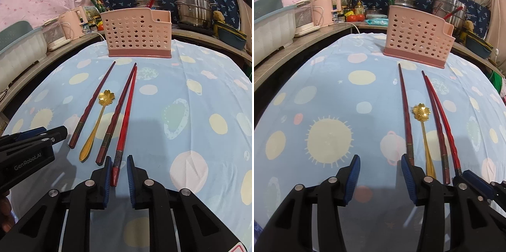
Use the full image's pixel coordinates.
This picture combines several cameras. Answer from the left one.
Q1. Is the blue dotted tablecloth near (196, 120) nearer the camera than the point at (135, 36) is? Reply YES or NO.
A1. YES.

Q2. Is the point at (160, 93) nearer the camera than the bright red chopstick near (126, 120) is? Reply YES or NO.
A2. NO.

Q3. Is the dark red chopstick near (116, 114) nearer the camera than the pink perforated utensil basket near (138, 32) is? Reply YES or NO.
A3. YES.

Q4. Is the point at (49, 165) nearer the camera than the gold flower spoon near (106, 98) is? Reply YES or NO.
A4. YES.

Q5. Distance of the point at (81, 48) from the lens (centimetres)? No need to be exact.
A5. 50 cm.

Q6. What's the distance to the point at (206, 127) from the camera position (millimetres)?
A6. 137 mm.

